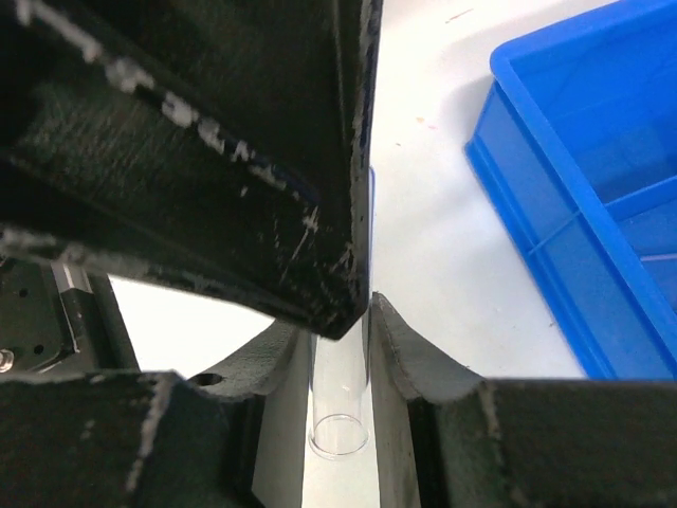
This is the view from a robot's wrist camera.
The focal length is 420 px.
**camera to the spot at pixel [407, 124] distance pls
Give it in mm.**
293

**What is the depth value of the spot at pixel [337, 253]? Give it in mm.**
85

**Depth check: is the spot at pixel [454, 284] in front of the spot at pixel [571, 33] from the camera's point of view?**
no

**How far is the spot at pixel [640, 489] from where the picture was taken? Give it in mm.**
29

**How far away does the spot at pixel [166, 237] sit from the point where this was shot? Give it in mm.**
63

**Is the camera more than 400 mm away from the spot at pixel [541, 121]?**
no

